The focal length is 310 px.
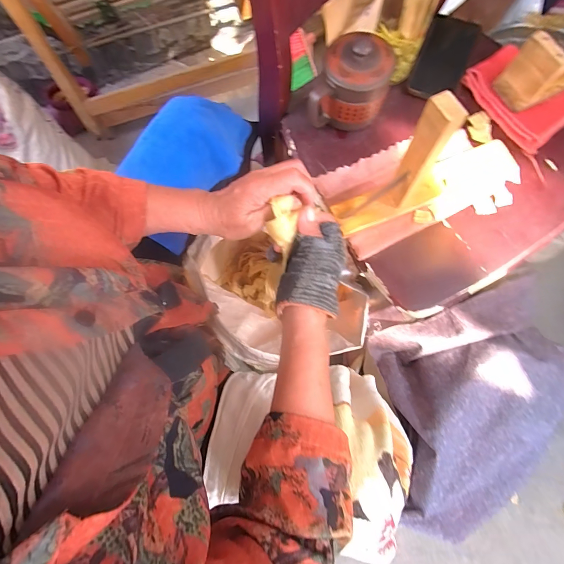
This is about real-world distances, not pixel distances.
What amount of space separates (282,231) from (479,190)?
30.9 centimetres

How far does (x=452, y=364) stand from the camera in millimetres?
583

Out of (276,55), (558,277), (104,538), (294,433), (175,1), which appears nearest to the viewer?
(104,538)

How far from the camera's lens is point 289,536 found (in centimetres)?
24.9

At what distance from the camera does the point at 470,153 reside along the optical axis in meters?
0.426

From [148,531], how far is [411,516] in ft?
1.674

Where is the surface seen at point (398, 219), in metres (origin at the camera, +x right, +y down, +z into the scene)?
(0.164, -0.088, 0.437)

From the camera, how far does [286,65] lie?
0.401m

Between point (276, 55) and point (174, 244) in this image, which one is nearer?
point (276, 55)

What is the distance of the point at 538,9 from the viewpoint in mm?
598

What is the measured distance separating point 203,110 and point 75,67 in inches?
28.44

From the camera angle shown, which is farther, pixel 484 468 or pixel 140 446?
pixel 484 468

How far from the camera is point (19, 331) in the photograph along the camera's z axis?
6.69 inches

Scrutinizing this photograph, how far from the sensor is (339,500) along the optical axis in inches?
10.59

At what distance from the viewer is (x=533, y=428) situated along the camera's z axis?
552 mm

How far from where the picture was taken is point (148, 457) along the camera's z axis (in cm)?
20.5

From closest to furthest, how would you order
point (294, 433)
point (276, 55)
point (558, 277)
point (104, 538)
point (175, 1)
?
point (104, 538) < point (294, 433) < point (276, 55) < point (175, 1) < point (558, 277)

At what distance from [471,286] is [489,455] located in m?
0.342

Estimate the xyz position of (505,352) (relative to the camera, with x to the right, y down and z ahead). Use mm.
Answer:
(418, 132, 582)

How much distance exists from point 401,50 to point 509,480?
746 mm

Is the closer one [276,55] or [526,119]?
[276,55]

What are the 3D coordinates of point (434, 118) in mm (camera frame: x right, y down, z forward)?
(140, -150, 286)

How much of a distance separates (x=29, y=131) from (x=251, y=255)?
0.528m
